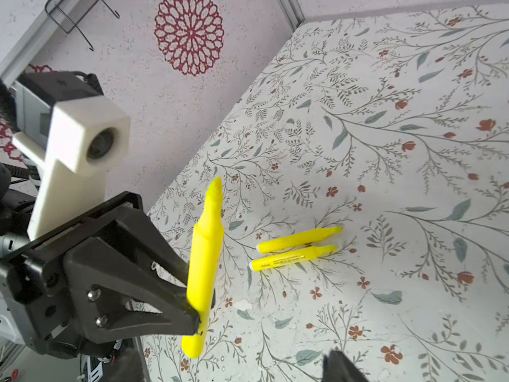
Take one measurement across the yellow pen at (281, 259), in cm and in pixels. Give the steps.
Real size ≈ 11.7 cm
Edge pixels: (251, 266), (336, 247)
Size in pixels = √((336 - 251)² + (266 - 247)²) = 87 px
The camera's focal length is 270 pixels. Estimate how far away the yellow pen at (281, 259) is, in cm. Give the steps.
Distance = focal length × real size / size in pixels = 270 × 11.7 / 87 = 36.3 cm
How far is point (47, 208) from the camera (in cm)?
15.3
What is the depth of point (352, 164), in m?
0.39
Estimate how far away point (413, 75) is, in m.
0.40
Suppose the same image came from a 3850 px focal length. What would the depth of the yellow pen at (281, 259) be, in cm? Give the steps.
Distance = focal length × real size / size in pixels = 3850 × 11.7 / 87 = 517.8 cm
